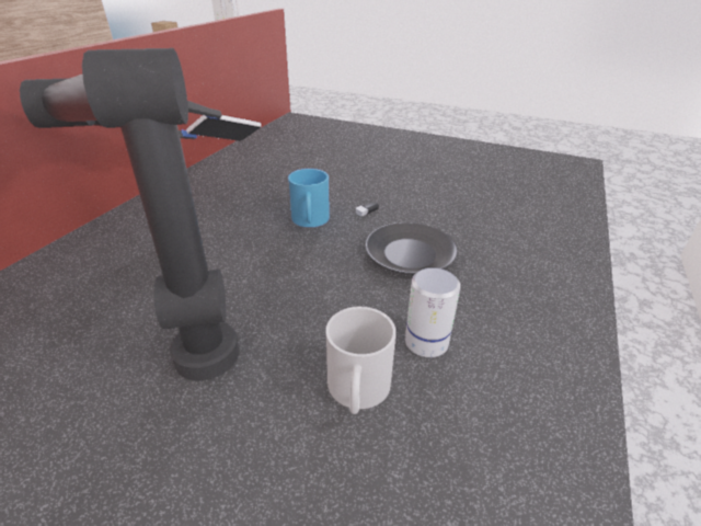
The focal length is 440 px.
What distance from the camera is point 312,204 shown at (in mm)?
919

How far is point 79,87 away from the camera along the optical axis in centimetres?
49.5

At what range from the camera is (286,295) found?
0.764 metres

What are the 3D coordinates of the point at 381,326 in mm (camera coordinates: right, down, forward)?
(42, 85, 589)

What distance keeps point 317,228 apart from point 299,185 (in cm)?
10.3

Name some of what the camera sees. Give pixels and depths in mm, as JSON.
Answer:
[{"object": "mug", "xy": [371, 368], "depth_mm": 535}, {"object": "can", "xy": [432, 311], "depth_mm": 595}, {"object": "phone", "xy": [223, 128], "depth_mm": 946}, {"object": "plate", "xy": [411, 247], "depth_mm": 884}]

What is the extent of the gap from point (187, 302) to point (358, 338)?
23.4 cm

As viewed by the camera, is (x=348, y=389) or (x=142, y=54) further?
(x=348, y=389)

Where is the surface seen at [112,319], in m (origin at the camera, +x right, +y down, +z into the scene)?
(-0.387, 0.092, 0.710)

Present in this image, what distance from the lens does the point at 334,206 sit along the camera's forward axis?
1.026 m

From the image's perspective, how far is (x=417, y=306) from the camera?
23.76 inches

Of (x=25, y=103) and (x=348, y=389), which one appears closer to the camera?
(x=348, y=389)

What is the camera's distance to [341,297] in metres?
0.761

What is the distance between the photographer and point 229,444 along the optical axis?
53.5 cm

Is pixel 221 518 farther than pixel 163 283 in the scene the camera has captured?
No

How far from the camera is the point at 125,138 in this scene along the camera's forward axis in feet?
1.450

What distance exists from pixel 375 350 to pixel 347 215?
43.8 centimetres

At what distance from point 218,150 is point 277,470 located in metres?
1.021
